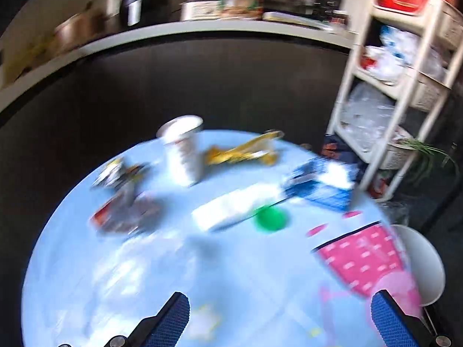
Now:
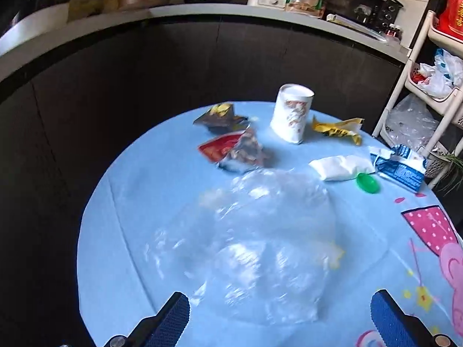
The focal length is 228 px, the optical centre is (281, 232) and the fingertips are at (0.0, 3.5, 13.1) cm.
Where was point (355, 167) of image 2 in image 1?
[254, 202]
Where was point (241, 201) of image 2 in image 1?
[114, 279]
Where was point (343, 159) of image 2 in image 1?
[238, 195]
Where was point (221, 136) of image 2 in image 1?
[112, 199]
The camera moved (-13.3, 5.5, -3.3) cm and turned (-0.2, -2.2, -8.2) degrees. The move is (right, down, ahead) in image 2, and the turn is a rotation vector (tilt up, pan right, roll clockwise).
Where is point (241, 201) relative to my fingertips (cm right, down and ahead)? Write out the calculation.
Same point in image 1: (114, 279)
Lens distortion: too large to triangulate
Depth ≈ 25.4 cm
Right of the camera = (x − centre x) × depth ÷ focal length = (241 − 281) × 25.4 ÷ 228 = -4.5 cm
Down from the camera = (y − centre y) × depth ÷ focal length = (201 − 232) × 25.4 ÷ 228 = -3.5 cm
Offset = (right, down, depth) − fingertips = (-4.5, -3.5, 25.4) − (0.0, 3.5, 13.1) = (-4.5, -7.0, 12.3) cm
Would closing now pinch that exact spot? no
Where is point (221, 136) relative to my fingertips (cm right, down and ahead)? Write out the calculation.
Same point in image 1: (112, 199)
Lens distortion: too large to triangulate
Depth ≈ 29.6 cm
Right of the camera ≈ -8.5 cm
Down from the camera ≈ -13.6 cm
Offset = (right, down, depth) − fingertips = (-8.5, -13.6, 29.6) − (0.0, 3.5, 13.1) = (-8.5, -17.1, 16.5) cm
Would closing now pinch that exact spot? no
